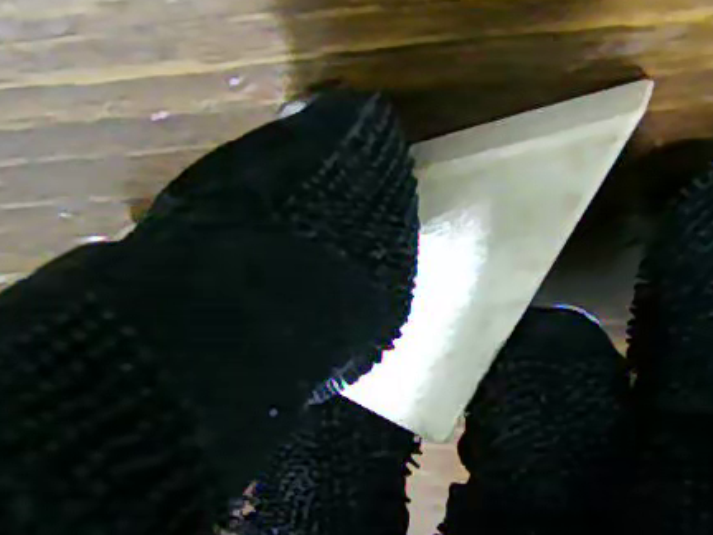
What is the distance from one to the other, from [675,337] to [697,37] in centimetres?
3.8

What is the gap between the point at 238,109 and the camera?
8.7 centimetres

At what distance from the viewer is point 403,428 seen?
12.8 centimetres

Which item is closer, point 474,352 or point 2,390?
point 2,390

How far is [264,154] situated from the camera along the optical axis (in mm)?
79

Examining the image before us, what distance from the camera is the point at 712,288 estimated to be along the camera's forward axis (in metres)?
0.094

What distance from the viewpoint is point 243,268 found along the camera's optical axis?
7.2cm

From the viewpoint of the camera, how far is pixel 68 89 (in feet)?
0.291

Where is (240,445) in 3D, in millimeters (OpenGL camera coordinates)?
(-9, -14, -69)

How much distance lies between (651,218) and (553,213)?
0.014 metres

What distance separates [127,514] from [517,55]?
0.047 m

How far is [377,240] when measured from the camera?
82mm

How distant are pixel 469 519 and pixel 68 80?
6.7 centimetres

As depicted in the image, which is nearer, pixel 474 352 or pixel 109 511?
pixel 109 511

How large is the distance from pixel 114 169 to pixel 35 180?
0.010 metres

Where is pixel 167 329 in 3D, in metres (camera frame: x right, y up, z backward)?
(-0.013, -0.005, -0.066)

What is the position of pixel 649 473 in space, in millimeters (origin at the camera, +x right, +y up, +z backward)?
(33, -23, -98)

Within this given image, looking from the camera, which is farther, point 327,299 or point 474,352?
point 474,352

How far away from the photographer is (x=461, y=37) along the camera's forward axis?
0.075 meters

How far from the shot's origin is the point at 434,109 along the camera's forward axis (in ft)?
0.288
